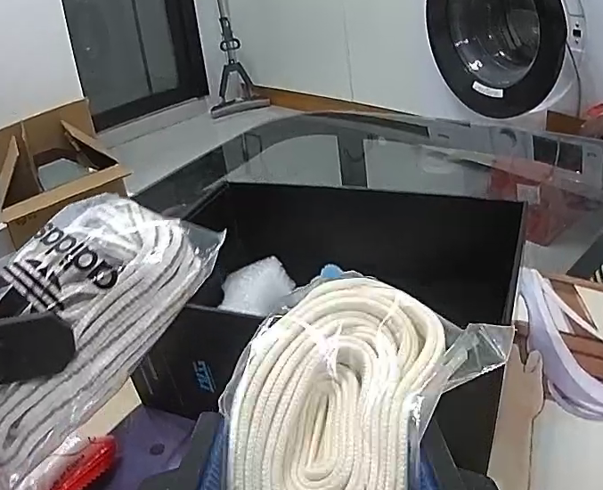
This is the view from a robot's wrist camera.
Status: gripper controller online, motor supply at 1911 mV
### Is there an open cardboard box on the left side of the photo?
Yes, an open brown cardboard box is on the left.

### Depth of the spot at pixel (62, 126) from the viewer?
144 cm

### Distance of the spot at pixel (387, 45) from the lens?
177 cm

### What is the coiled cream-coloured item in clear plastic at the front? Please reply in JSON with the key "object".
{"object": "bundle of cord in a clear plastic bag"}

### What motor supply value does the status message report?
1911 mV

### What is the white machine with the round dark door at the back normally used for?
It is normally used for washing or drying clothes.

